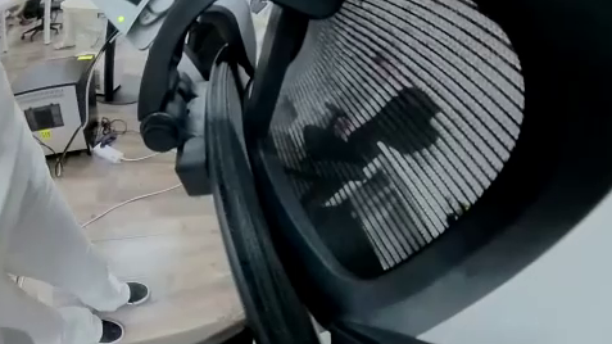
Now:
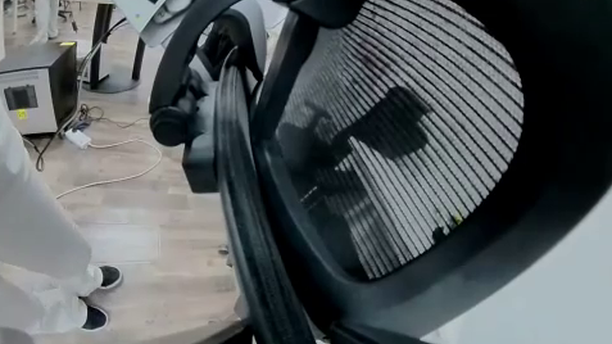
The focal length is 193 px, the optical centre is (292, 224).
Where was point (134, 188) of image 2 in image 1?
[178, 197]
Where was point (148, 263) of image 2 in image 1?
[208, 266]
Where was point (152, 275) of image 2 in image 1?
[214, 276]
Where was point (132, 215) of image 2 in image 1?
[184, 223]
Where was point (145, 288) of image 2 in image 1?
[210, 289]
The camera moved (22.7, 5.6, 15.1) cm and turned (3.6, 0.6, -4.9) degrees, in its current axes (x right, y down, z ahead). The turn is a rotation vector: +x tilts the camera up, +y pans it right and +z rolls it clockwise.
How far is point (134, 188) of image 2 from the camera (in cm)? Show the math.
Same point in image 1: (178, 197)
Lens distortion: too large to triangulate
Estimated depth ≈ 93.2 cm
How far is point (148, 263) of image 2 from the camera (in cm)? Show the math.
Same point in image 1: (208, 266)
Lens distortion: too large to triangulate
Estimated depth ≈ 81.7 cm
